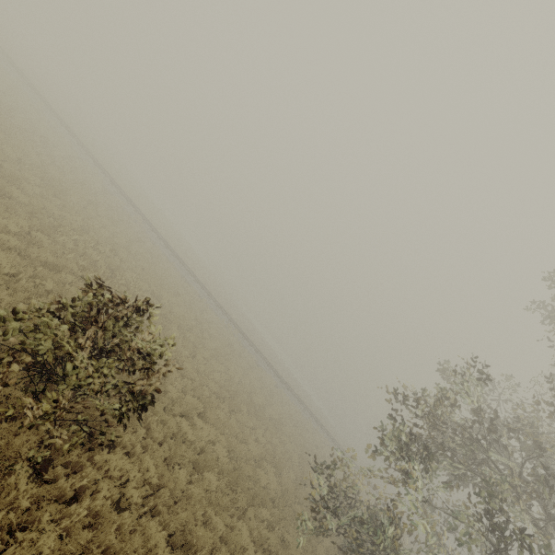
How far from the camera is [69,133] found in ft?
89.1

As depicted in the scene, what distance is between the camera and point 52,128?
23818 millimetres

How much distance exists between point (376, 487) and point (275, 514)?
402cm

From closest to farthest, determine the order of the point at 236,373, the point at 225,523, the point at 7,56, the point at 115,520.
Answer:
the point at 115,520 < the point at 225,523 < the point at 236,373 < the point at 7,56

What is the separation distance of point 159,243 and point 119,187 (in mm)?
7514

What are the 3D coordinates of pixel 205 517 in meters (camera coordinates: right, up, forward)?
(-1.93, -6.43, 7.75)

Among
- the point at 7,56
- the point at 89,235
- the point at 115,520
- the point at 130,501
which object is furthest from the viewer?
the point at 7,56

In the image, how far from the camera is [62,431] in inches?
178

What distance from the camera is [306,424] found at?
28.7 metres

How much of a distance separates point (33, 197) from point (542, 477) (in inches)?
756

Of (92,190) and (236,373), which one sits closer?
(236,373)

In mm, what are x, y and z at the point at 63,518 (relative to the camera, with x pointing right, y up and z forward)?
(-3677, -4136, 4968)

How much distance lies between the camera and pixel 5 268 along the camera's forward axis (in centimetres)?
781

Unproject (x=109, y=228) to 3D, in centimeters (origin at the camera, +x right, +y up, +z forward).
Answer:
(-1038, 297, 1819)

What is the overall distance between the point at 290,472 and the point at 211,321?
1293 centimetres

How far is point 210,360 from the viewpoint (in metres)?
16.8

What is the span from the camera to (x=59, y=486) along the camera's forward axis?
516 centimetres

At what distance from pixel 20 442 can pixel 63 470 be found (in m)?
1.29

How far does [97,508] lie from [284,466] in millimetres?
11853

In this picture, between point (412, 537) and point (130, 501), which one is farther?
point (412, 537)

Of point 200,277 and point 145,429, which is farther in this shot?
point 200,277
